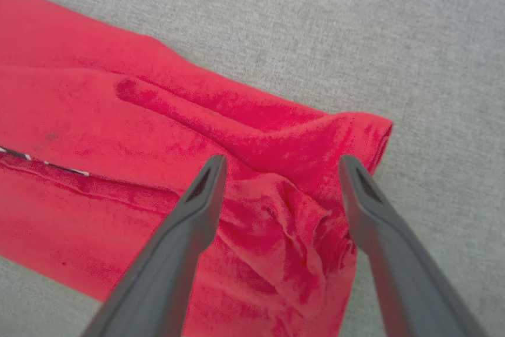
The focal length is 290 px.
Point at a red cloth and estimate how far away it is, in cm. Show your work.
Pixel: (67, 87)
Edges: (70, 286), (157, 41)
Size in pixels = √((157 - 70)² + (286 - 41)²) = 260 px
Physical size ≈ 13.9 cm
Depth = focal length · physical size / size in pixels = 290 · 13.9 / 260 = 15.5 cm
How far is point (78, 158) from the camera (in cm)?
14.9
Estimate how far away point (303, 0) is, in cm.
16.7
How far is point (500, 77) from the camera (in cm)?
15.3
